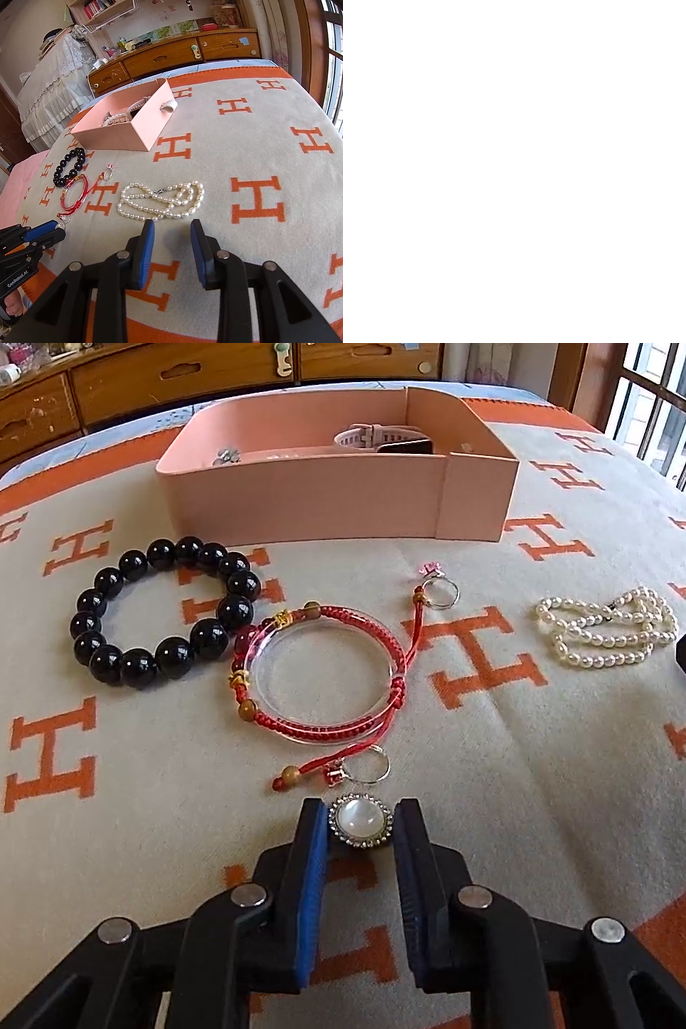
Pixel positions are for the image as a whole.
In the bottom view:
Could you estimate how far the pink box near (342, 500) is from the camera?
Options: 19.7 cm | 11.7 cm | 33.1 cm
19.7 cm
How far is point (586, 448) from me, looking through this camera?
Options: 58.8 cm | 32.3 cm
32.3 cm
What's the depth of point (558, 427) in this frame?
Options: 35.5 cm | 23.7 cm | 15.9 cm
35.5 cm
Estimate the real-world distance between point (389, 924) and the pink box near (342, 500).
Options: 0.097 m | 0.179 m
0.179 m
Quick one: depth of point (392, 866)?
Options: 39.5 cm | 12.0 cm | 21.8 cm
12.0 cm
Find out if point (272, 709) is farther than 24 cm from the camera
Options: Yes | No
No
